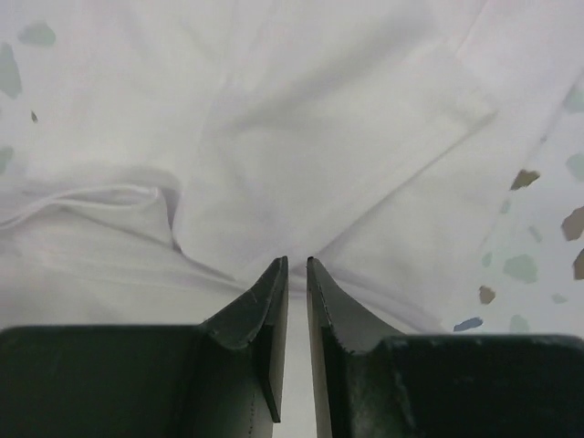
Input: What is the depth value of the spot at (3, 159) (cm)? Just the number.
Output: 20
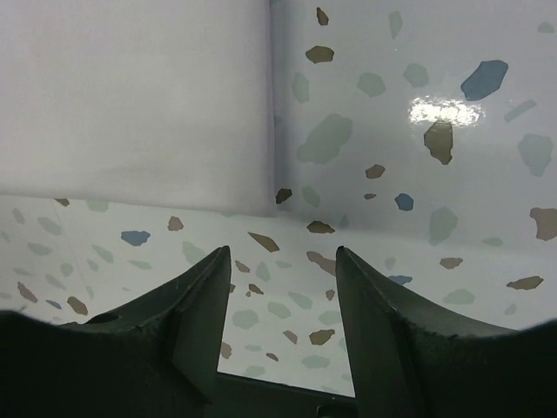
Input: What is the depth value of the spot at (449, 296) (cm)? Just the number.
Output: 18
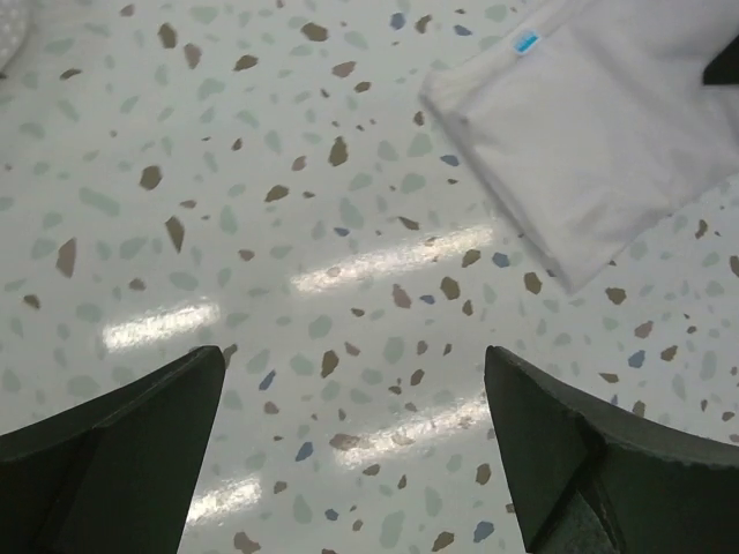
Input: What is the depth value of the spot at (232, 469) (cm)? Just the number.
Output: 31
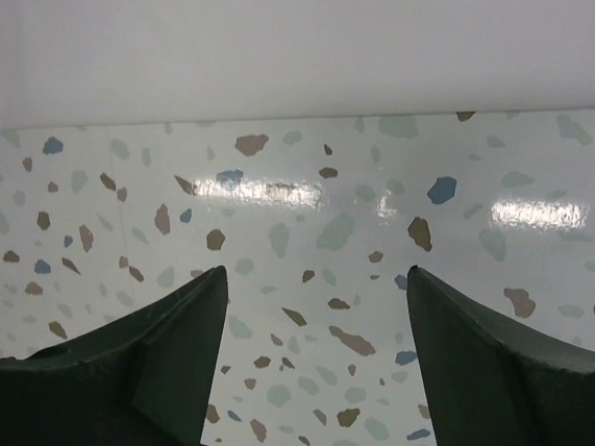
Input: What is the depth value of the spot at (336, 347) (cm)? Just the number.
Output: 26
